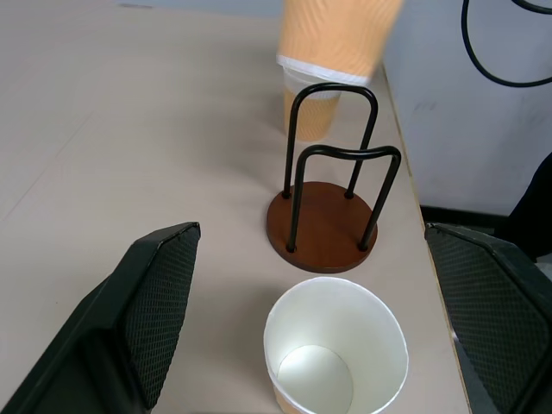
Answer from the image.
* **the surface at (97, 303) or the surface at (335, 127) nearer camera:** the surface at (97, 303)
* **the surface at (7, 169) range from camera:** 35cm
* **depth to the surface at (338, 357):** 25cm
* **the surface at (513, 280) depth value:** 7cm
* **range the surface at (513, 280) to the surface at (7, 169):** 43cm
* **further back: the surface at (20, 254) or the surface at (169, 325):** the surface at (20, 254)
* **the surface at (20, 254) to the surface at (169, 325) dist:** 28cm
